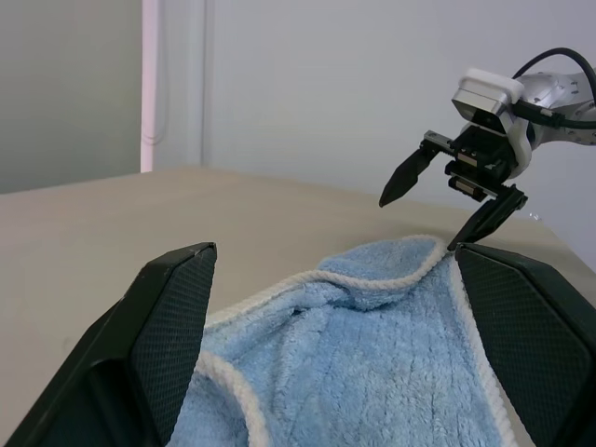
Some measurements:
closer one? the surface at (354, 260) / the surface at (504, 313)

The surface at (504, 313), it seems.

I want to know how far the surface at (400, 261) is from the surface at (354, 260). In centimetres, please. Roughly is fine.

It's about 4cm.

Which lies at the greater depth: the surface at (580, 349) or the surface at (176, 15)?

It would be the surface at (176, 15).

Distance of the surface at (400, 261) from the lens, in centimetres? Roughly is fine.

31cm or so.

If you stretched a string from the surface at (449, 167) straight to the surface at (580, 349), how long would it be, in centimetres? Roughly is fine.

I'd say 30cm.

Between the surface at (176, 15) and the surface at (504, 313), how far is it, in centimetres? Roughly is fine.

It comes to 94cm.

